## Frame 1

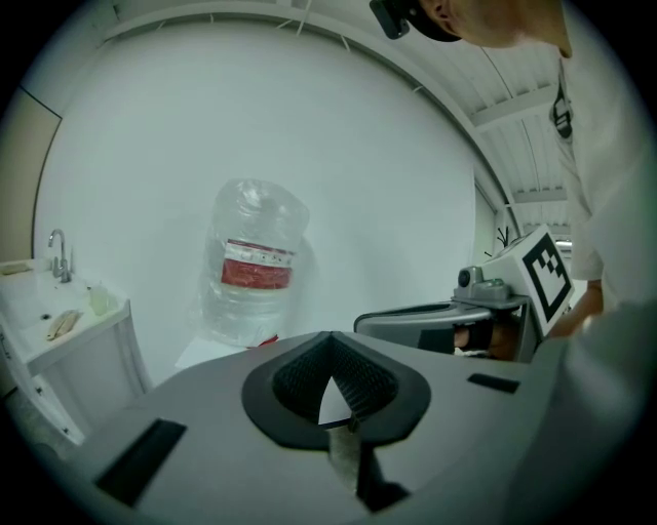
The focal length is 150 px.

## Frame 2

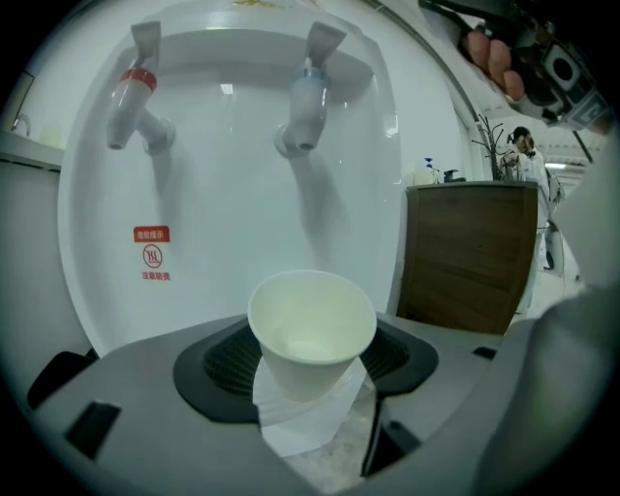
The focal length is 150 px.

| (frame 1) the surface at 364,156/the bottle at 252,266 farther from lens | The surface at 364,156 |
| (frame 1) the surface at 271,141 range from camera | 51 cm |
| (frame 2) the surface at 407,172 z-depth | 51 cm |
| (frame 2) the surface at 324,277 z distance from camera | 7 cm |
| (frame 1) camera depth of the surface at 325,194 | 61 cm |
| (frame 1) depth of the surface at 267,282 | 34 cm |
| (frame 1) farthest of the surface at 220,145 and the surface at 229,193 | The surface at 220,145 |
